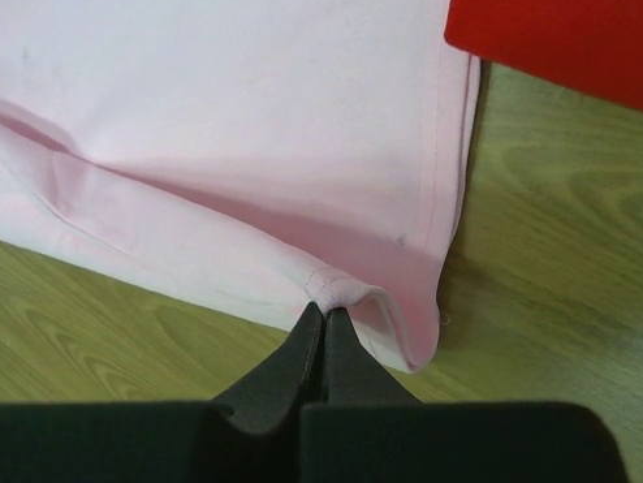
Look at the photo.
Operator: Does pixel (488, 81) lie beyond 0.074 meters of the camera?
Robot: Yes.
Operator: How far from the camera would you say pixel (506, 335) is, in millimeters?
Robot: 183 millimeters.
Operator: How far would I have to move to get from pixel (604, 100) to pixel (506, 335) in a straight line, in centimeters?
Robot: 8.6 centimeters.
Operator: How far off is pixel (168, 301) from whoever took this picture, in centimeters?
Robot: 27.9 centimeters.
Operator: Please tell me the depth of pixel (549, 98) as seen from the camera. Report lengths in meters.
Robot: 0.158 meters.
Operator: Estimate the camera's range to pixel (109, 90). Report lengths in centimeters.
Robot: 26.2 centimeters.
